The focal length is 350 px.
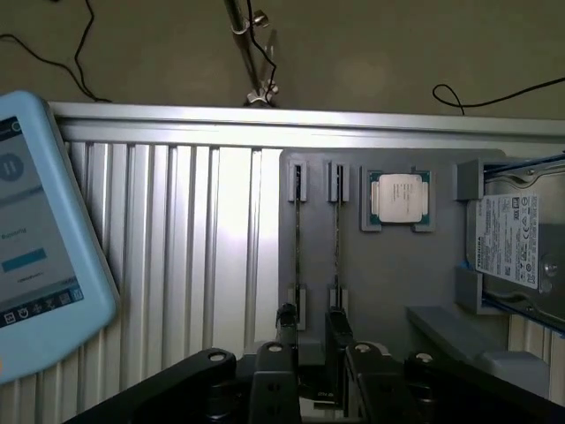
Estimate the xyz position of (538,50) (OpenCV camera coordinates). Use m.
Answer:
(0.859, -0.554, 1.152)

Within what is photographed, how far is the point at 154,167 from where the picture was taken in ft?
1.047

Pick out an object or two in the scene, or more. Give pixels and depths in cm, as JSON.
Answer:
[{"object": "ribbed aluminium table", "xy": [177, 248], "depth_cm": 32.0}, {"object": "holder", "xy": [388, 283], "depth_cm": 30.7}, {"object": "ram", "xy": [297, 248], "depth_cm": 30.6}, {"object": "tablet", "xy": [53, 239], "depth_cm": 28.2}, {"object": "hard drive", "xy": [516, 243], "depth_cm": 23.2}, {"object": "square processor", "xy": [397, 199], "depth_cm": 29.6}]

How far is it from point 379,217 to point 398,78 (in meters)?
1.024

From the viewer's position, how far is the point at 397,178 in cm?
29.6

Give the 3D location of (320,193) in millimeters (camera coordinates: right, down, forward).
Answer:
(35, -20, 308)

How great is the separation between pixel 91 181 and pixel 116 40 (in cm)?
108.3

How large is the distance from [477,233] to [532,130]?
12.2 centimetres

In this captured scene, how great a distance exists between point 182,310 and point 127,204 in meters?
0.111

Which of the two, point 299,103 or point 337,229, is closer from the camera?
point 337,229

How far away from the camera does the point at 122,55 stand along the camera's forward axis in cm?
116.6

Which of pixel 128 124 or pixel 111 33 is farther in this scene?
pixel 111 33

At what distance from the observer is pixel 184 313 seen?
0.320 metres

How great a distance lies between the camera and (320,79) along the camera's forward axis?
3.787 ft

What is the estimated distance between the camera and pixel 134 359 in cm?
32.1

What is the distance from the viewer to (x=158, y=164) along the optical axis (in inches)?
12.57

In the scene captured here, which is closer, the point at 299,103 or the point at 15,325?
the point at 15,325

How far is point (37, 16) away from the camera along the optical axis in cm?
116.5
